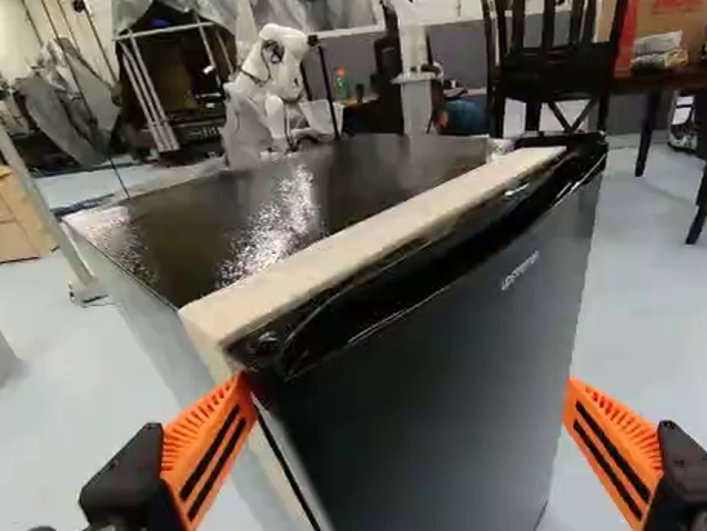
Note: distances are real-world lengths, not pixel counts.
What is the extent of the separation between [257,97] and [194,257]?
2.33 m

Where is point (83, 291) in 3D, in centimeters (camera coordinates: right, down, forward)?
(-145.0, 16.0, 228.7)

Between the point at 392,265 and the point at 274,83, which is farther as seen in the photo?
the point at 274,83

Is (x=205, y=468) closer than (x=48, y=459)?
Yes

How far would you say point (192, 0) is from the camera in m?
4.50

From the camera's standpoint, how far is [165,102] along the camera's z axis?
5.41 m

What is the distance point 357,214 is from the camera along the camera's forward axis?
312 millimetres

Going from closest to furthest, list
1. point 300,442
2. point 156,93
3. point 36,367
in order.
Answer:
point 300,442
point 36,367
point 156,93

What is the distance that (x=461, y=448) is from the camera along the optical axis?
0.32 meters

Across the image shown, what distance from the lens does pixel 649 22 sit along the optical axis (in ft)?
6.07

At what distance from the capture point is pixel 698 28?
1.80m

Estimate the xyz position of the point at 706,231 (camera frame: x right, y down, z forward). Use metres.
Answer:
(1.878, -0.197, 1.674)

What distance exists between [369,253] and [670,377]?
4.171 feet

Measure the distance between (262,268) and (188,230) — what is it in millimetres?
133

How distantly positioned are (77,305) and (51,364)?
565 millimetres

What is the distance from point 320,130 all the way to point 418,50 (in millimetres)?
1043

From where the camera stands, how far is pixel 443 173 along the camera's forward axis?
0.39m

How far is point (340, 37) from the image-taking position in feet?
10.65

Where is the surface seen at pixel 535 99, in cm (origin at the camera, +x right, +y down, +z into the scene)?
(92.5, -84.6, 181.7)

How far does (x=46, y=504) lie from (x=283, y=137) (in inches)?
79.55

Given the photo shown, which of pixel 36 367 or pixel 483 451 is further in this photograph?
pixel 36 367

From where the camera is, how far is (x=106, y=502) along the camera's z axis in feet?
0.35

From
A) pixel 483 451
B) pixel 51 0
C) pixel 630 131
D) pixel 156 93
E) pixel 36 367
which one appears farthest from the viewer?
pixel 51 0
